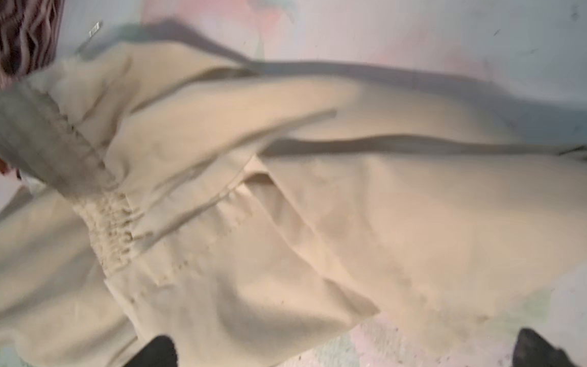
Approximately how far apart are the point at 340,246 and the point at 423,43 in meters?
0.15

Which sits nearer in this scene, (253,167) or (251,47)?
(253,167)

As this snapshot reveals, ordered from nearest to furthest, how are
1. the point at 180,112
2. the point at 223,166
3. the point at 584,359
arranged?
1. the point at 584,359
2. the point at 223,166
3. the point at 180,112

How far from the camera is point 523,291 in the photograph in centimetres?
17.2

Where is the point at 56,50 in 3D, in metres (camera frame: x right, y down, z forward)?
(-0.271, -0.147, 0.427)

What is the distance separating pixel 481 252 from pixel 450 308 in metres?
0.04

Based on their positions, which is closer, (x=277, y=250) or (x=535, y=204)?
(x=535, y=204)

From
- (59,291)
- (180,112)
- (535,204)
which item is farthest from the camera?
(59,291)

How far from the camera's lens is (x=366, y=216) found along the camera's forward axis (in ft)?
0.64

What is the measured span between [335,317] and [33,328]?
0.852 feet

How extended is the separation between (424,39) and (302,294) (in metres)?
0.18

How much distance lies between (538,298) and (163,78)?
0.32 meters

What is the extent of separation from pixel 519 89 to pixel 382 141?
0.305 ft

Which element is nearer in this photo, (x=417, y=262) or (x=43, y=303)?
(x=417, y=262)

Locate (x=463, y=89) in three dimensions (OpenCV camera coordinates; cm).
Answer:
(11.5, -5.9, 21.6)

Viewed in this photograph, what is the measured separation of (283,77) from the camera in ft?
0.93

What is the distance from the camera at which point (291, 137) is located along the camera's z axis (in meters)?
0.24

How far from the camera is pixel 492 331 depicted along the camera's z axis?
206 millimetres

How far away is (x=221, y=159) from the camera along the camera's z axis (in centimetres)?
26.8

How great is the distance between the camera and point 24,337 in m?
0.33

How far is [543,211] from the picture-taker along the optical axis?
0.16 metres

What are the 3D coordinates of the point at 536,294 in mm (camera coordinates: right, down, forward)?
(146, 62, 195)

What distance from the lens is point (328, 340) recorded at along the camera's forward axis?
23.8cm
